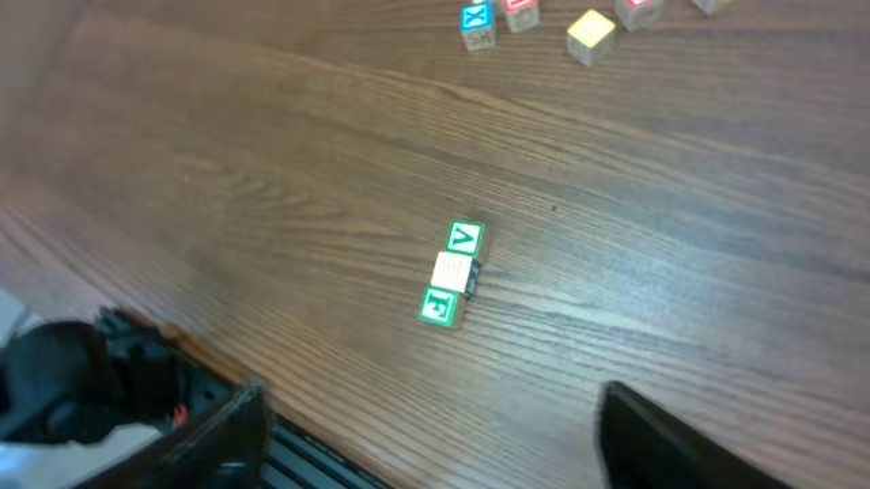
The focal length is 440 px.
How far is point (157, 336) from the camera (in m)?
0.456
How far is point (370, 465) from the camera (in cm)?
38.2
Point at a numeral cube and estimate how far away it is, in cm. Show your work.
Pixel: (442, 304)
Endpoints: (422, 302), (463, 313)
Size in pixels = sqrt((463 - 422)^2 + (313 - 302)^2) = 42 px
Physical size: about 3.5 cm
Distance = focal length * physical size / size in pixels = 440 * 3.5 / 42 = 36.7 cm
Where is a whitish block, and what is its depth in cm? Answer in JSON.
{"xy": [521, 25], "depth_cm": 44.0}
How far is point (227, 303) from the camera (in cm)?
47.5
